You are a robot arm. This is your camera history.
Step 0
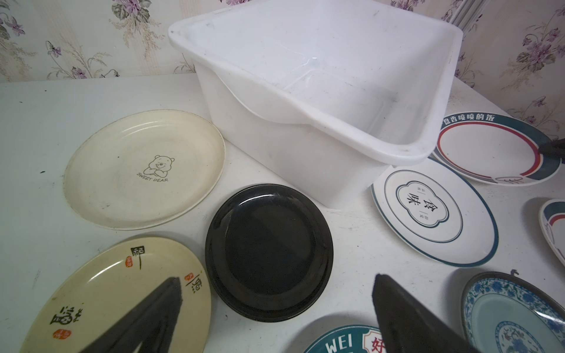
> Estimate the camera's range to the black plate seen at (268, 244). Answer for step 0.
around 24.7 cm
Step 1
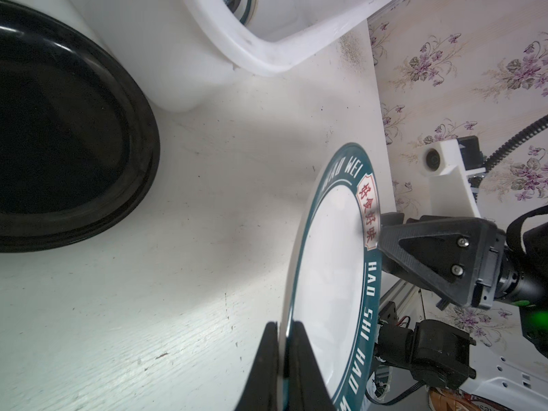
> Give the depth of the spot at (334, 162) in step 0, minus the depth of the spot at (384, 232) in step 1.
2.9 cm
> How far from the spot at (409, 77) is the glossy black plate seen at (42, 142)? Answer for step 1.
around 78.4 cm
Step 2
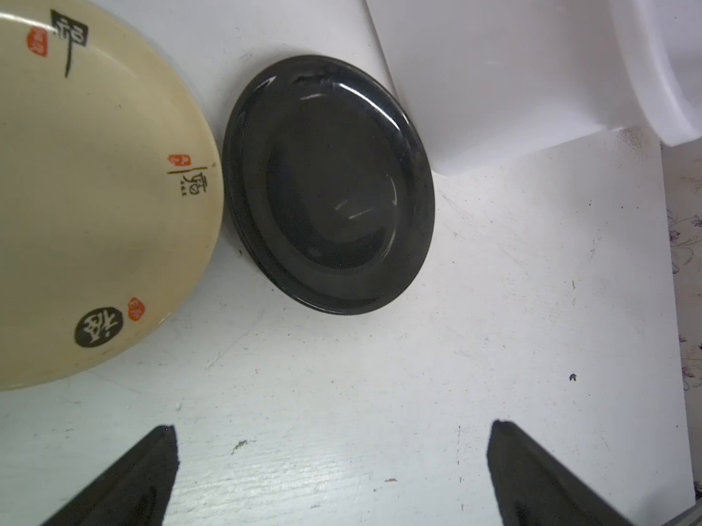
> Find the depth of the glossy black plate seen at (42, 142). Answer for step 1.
around 16.9 cm
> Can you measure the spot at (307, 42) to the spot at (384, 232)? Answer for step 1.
around 13.7 cm
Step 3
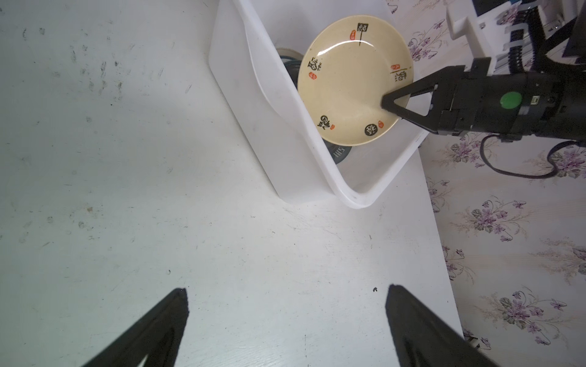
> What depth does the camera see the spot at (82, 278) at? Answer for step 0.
around 20.0 cm
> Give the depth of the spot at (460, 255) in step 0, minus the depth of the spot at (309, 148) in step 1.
-11.8 cm
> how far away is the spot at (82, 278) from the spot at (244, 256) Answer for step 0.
around 16.1 cm
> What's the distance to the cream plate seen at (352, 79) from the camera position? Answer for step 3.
around 29.3 cm
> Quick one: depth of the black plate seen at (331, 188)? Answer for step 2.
around 20.8 cm
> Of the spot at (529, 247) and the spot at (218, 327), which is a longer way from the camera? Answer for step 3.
the spot at (529, 247)
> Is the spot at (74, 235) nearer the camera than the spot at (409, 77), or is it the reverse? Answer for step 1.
the spot at (74, 235)
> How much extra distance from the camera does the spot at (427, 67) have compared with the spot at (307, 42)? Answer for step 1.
around 45.5 cm
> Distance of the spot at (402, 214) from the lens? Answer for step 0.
around 29.8 cm
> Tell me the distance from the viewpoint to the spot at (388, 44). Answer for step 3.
around 26.8 cm
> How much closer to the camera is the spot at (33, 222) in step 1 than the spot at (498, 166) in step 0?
22.7 cm
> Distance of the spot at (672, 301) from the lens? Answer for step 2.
around 56.3 cm
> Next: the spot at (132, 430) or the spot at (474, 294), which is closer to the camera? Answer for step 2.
the spot at (132, 430)
